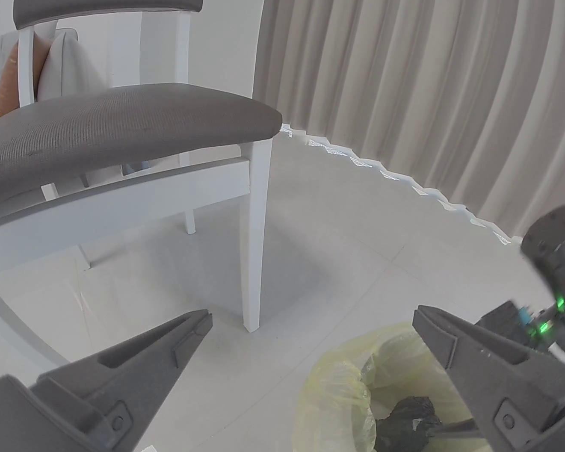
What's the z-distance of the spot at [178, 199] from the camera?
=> Roughly 20.7 cm.
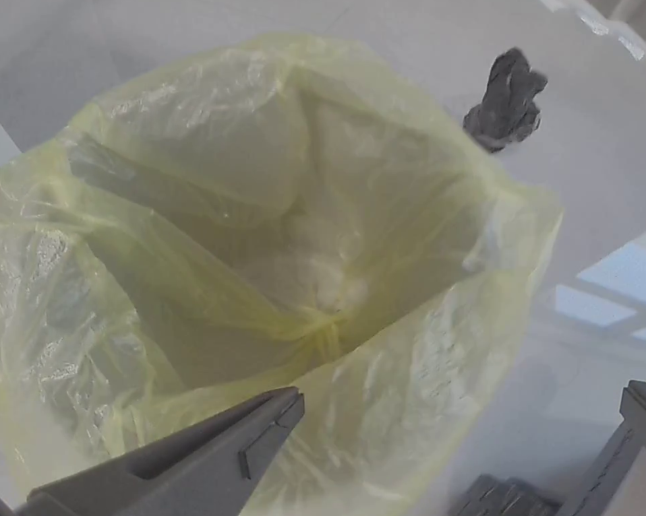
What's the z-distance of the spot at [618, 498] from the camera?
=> Roughly 11.9 cm.
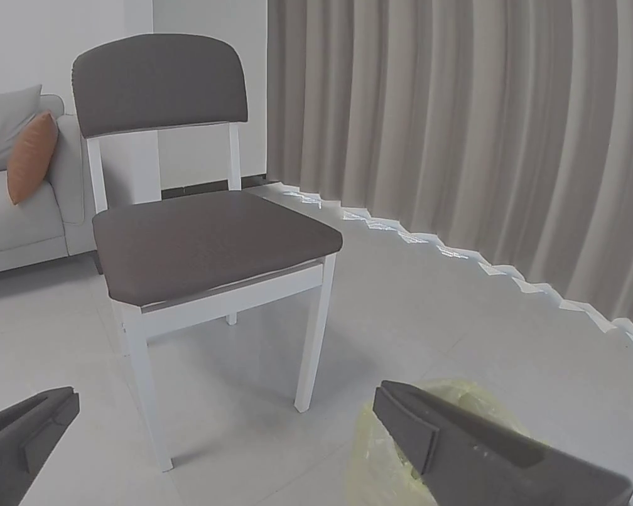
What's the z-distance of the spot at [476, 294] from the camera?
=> Roughly 129.5 cm.
